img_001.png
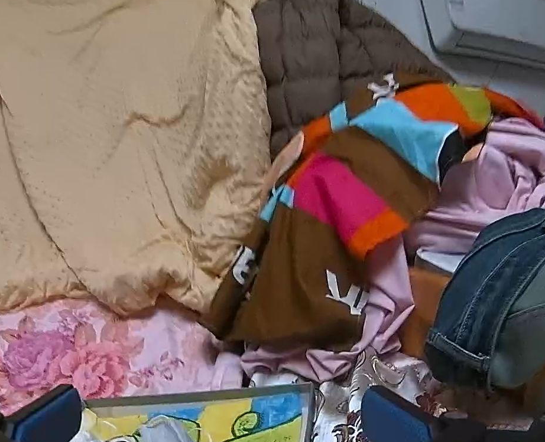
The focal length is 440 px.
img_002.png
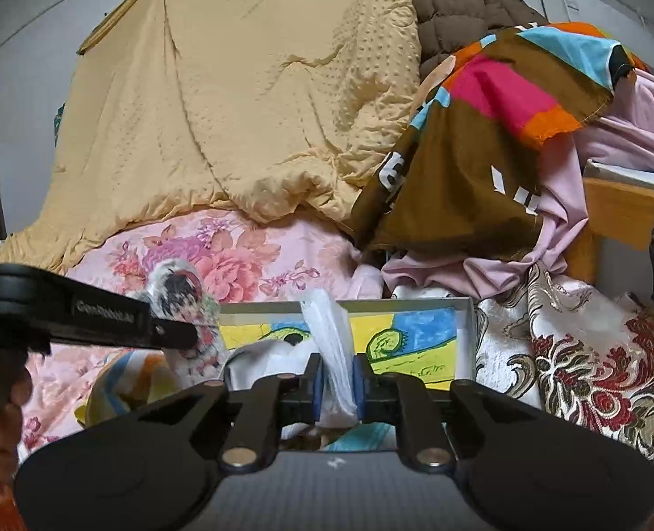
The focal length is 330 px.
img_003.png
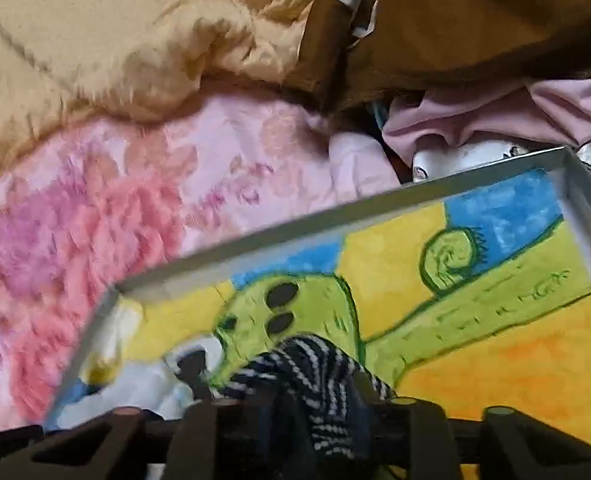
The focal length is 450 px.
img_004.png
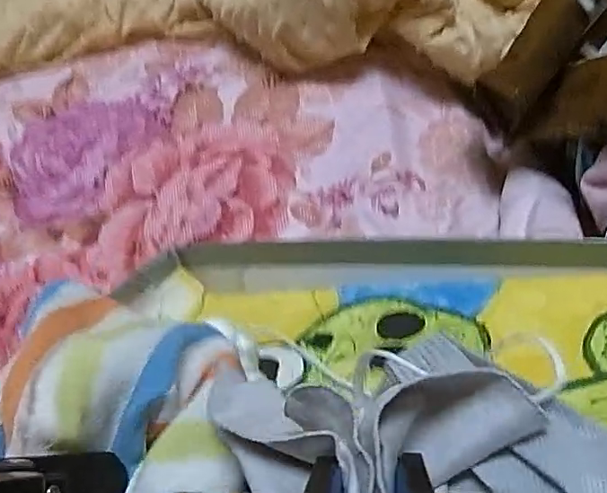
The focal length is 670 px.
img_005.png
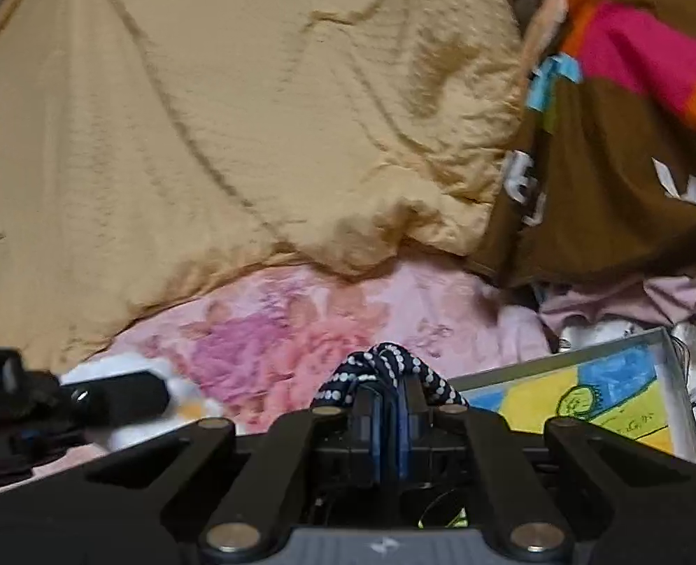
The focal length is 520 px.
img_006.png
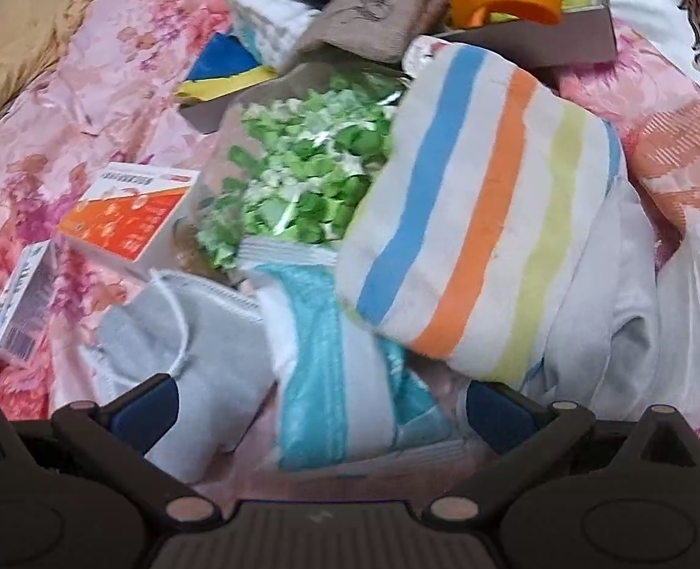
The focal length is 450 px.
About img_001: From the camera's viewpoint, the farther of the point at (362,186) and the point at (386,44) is the point at (386,44).
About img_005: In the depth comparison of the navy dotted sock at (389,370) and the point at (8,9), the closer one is the navy dotted sock at (389,370).
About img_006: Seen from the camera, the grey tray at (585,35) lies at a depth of 7.0 inches.
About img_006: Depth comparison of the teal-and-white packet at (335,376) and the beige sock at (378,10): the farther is the beige sock.
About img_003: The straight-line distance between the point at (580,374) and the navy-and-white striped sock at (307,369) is 4.6 inches.
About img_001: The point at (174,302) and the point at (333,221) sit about 14.5 inches from each other.
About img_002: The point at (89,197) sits 26.6 inches from the camera.
